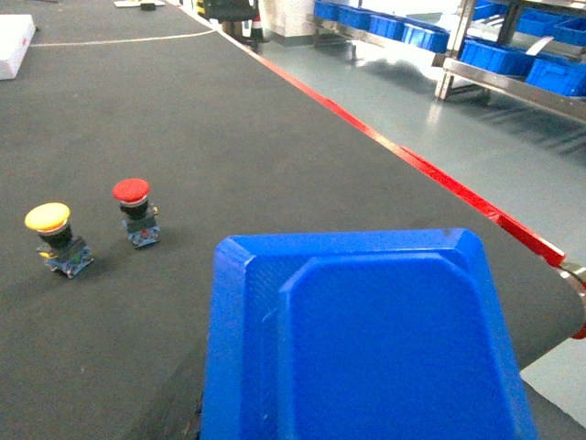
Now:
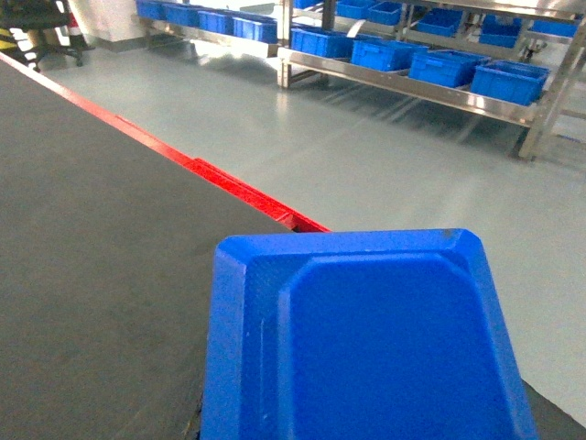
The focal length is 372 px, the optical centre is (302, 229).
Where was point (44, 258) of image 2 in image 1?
[287, 204]
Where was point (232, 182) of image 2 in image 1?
[437, 175]
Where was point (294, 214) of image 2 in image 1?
[501, 214]
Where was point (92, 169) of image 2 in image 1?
[312, 140]
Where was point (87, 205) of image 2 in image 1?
[313, 169]
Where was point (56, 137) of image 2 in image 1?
[279, 110]
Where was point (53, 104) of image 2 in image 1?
[273, 82]
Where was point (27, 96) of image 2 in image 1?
[253, 74]
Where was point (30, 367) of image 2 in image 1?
hidden
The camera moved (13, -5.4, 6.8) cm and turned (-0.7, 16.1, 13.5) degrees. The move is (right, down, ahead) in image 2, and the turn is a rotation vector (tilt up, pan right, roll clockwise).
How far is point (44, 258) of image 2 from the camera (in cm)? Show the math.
Match in image 1: (287, 204)
Lens distortion: small
Corrected for the turn = (287, 204) rotated by (0.7, -16.1, -13.5) degrees = (173, 215)
Disparity in x = 173 - 44 = 129 px
Pixels from centre = 173 - 302 = -129 px
Depth = (focal length * move right - pixels from centre * move ahead) / disparity = (372 * 13 - (-129) * 6.8) / 129 = (4836 - (-877.2)) / 129 = 5713.2 / 129 = 44.3 cm
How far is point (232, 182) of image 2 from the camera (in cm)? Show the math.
Match in image 1: (437, 175)
Lens distortion: small
Corrected for the turn = (437, 175) rotated by (0.7, -16.1, -13.5) degrees = (312, 157)
Disparity in x = 312 - 232 = 80 px
Pixels from centre = 312 - 302 = 10 px
Depth = (focal length * move right - pixels from centre * move ahead) / disparity = (372 * 13 - 10 * 6.8) / 80 = (4836 - 68) / 80 = 4768 / 80 = 59.6 cm
